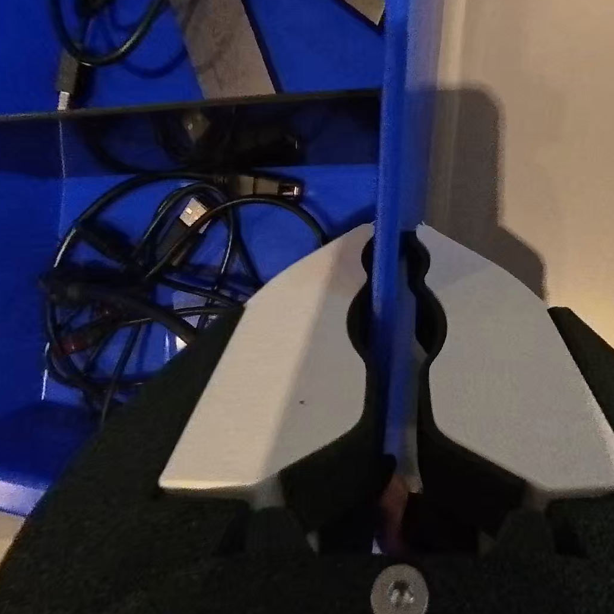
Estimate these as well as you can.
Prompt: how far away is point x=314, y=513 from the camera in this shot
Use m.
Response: 0.073

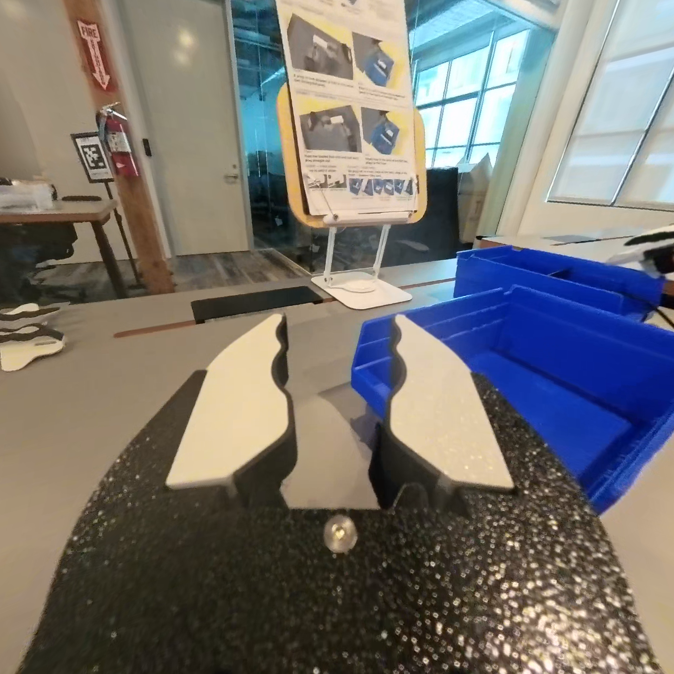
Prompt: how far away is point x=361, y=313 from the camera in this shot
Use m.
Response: 0.556

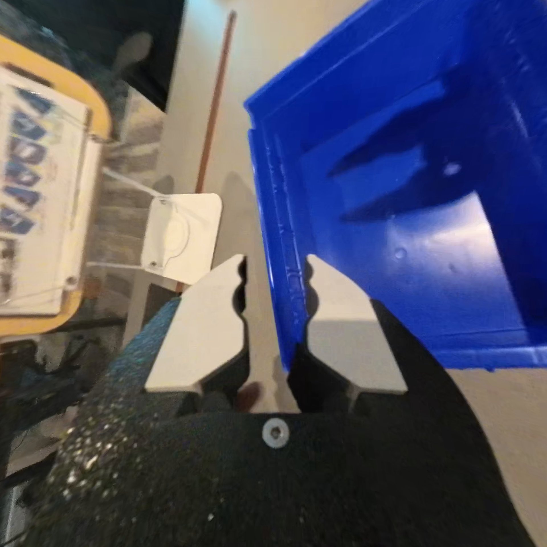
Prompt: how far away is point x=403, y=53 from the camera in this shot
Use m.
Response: 0.218

